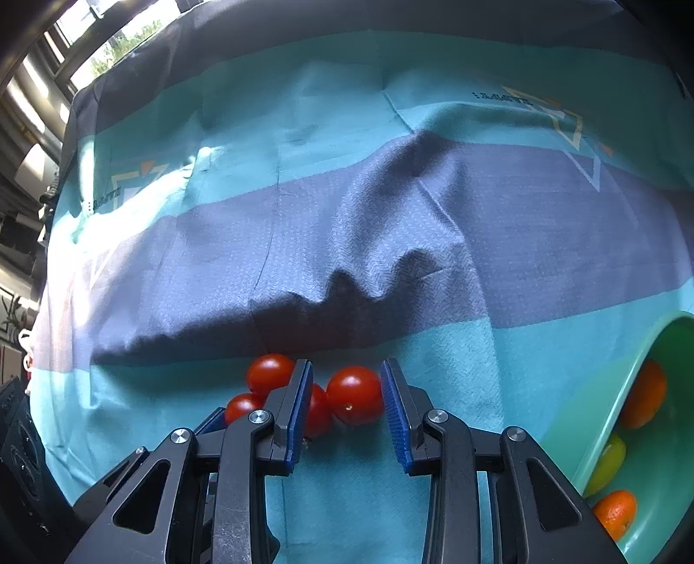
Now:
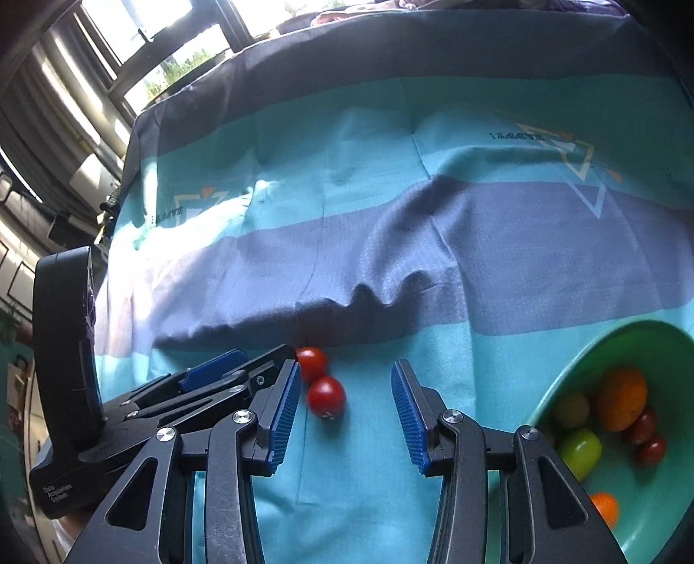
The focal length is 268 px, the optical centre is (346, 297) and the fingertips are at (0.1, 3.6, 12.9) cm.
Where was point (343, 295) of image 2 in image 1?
[312, 286]
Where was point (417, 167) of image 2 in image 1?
[394, 123]
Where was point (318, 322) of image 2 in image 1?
[281, 327]
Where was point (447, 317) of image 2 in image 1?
[461, 312]
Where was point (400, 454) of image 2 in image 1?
[400, 480]
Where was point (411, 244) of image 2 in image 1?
[398, 213]
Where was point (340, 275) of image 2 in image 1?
[305, 256]
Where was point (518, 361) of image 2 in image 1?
[536, 357]
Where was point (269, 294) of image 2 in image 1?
[214, 288]
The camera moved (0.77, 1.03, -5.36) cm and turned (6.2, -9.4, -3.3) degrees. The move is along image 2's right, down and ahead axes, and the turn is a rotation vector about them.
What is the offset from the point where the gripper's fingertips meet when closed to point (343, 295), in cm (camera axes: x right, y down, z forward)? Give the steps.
In image 1: (312, 286)
Lens distortion: small
Without the rotation = (312, 286) rotated by (-6.2, 9.4, 3.3) degrees = (356, 314)
Shift in y = 314 - 295 = 19 px
Pixels from centre = 314 - 297 = 17 px
Depth = (focal length × move down - pixels from centre × move ahead) / shift = (268 × 1.03 - 17 × (-5.36)) / 19 = (276.04 - (-91.12)) / 19 = 367.16 / 19 = 19.3 cm
Right of the camera = (x - centre x) × depth / focal length = (343 - 346) × 19.3 / 268 = -0.2 cm
Down from the camera = (y - centre y) × depth / focal length = (295 - 297) × 19.3 / 268 = -0.1 cm
Offset = (right, down, depth) - fingertips = (-0.2, -0.1, 19.3) - (0.1, 3.6, 12.9) = (-0.3, -3.7, 6.4) cm
Is that point where the fingertips would close? no
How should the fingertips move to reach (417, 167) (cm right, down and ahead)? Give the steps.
In image 1: (394, 123)
Lens distortion: noticeable, but triangulation still works here
Without the rotation = (394, 123) rotated by (-6.2, 9.4, 3.3) degrees = (446, 159)
Shift in x = 446 - 417 = 29 px
Pixels from centre = 446 - 346 = 100 px
Depth = (focal length × move right - pixels from centre × move ahead) / shift = (268 × 0.77 - 100 × (-5.36)) / 29 = (206.36 - (-536)) / 29 = 742.36 / 29 = 25.6 cm
Right of the camera ≈ 7.7 cm
Down from the camera ≈ -14.0 cm
Offset = (right, down, depth) - fingertips = (7.7, -14.0, 25.6) - (0.1, 3.6, 12.9) = (7.6, -17.6, 12.7) cm
Is that point where the fingertips would close? no
